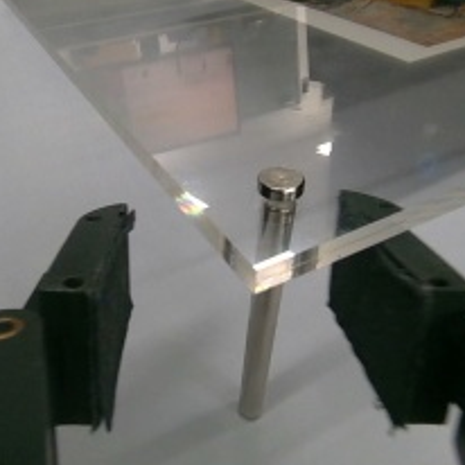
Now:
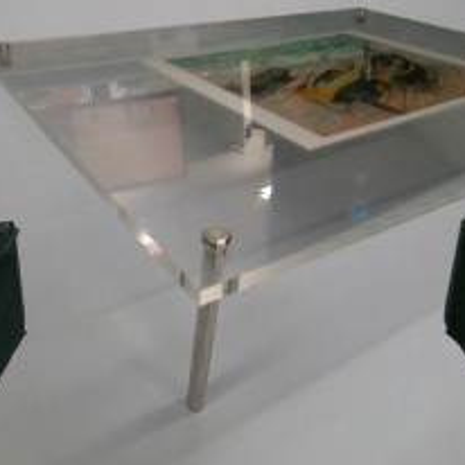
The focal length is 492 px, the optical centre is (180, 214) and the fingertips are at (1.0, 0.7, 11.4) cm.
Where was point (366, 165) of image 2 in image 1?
out of view
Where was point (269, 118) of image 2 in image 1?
[347, 27]
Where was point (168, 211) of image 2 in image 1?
[216, 171]
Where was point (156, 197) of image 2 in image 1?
[203, 157]
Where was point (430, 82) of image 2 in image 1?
out of view
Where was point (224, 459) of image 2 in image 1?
out of view
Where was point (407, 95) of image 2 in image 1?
out of view
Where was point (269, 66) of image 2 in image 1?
out of view
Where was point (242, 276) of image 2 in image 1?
[321, 247]
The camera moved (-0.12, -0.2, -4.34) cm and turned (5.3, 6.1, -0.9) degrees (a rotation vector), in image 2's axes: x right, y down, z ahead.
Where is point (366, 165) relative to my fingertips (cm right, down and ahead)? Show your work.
Match in image 1: out of view, so can't triangulate
Estimated depth ≈ 17.8 cm
Right of the camera = (x − centre x) × depth ÷ focal length = (366 − 180) × 17.8 ÷ 492 = 6.7 cm
Down from the camera = (y − centre y) × depth ÷ focal length = (165 − 214) × 17.8 ÷ 492 = -1.8 cm
From the fingertips = (right, down, depth) − fingertips = (6.7, -1.8, 17.8) − (1.0, 0.7, 11.4) = (5.7, -2.5, 6.4) cm
Between the fingers? no
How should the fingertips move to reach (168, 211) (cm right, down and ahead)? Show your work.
Match in image 1: (216, 171)
Lens distortion: small
Corrected for the turn = (216, 171) rotated by (-5.3, -6.1, 0.9) degrees = (164, 217)
Parallax in y = 217 − 211 = 6 px, too small to triangulate
Estimated depth ≈ 14.8 cm
Right of the camera = (x − centre x) × depth ÷ focal length = (168 − 180) × 14.8 ÷ 492 = -0.4 cm
Down from the camera = (y − centre y) × depth ÷ focal length = (211 − 214) × 14.8 ÷ 492 = -0.1 cm
From the fingertips = (right, down, depth) − fingertips = (-0.4, -0.1, 14.8) − (1.0, 0.7, 11.4) = (-1.4, -0.8, 3.4) cm
Between the fingers? no
